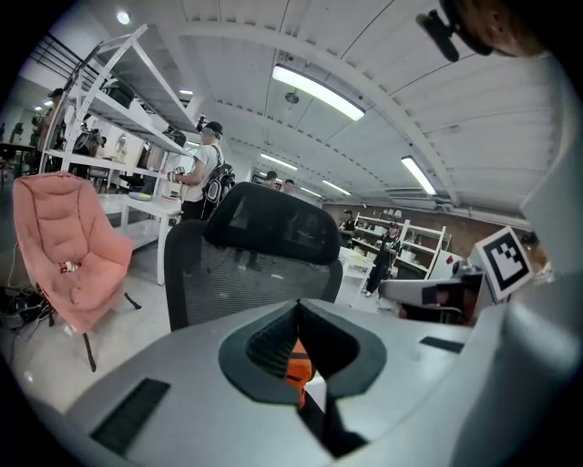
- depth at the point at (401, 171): 99.3 inches
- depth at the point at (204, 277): 10.9 inches
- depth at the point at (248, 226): 12.4 inches
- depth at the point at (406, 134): 54.3 inches
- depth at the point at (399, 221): 139.9 inches
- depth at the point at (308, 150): 136.2 inches
